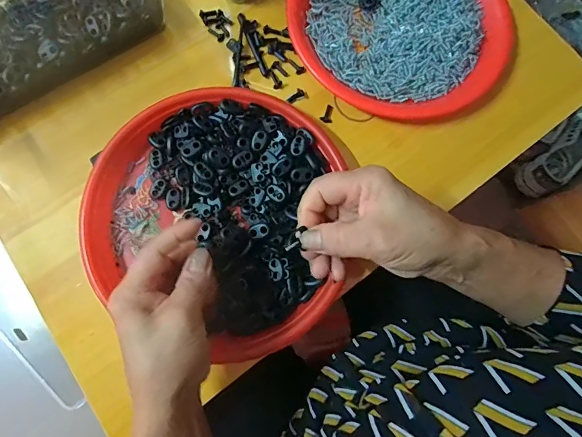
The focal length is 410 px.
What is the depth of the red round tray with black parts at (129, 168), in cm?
36.7
